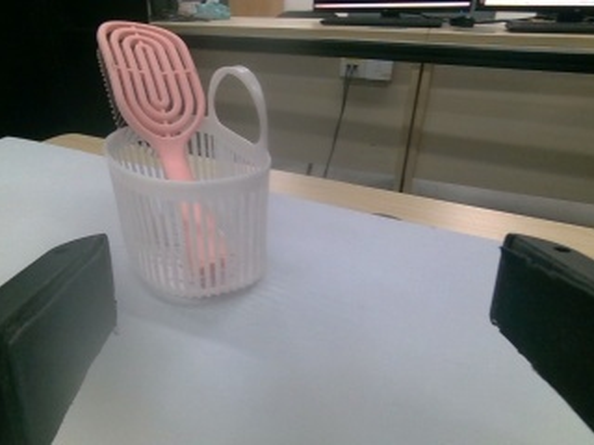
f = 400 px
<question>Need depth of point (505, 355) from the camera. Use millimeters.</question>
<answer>241 mm</answer>
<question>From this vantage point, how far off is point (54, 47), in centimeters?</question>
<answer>101.9 cm</answer>
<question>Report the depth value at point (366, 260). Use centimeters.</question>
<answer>31.8 cm</answer>
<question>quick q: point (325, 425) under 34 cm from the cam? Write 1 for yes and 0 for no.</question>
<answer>1</answer>
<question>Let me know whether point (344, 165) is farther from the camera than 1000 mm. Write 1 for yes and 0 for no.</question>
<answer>1</answer>
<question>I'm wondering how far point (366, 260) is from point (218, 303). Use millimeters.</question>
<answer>119 mm</answer>
